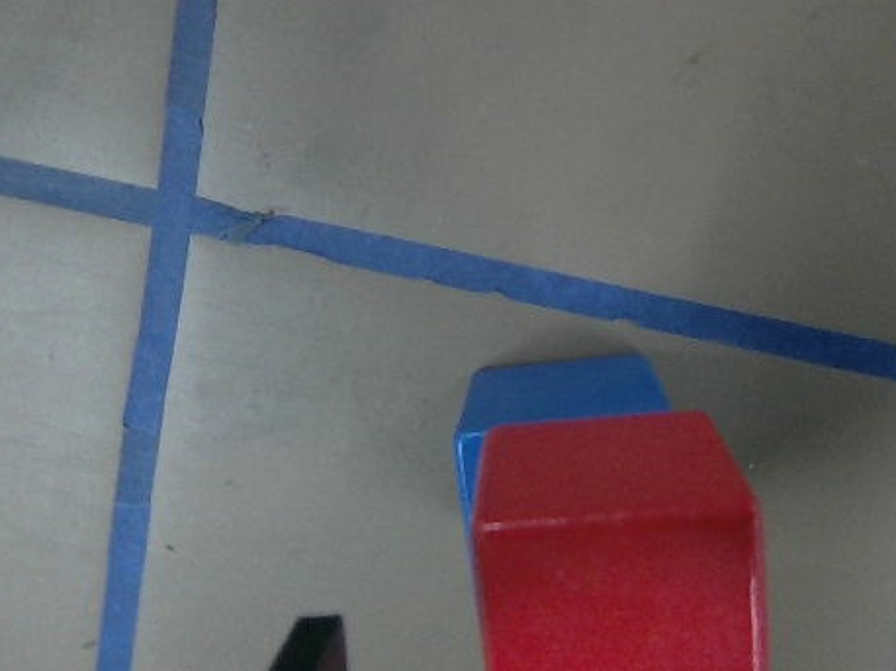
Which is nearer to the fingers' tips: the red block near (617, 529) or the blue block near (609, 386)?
The red block.

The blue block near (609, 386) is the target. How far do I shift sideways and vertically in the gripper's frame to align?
Right by 0.2 cm, up by 3.0 cm.

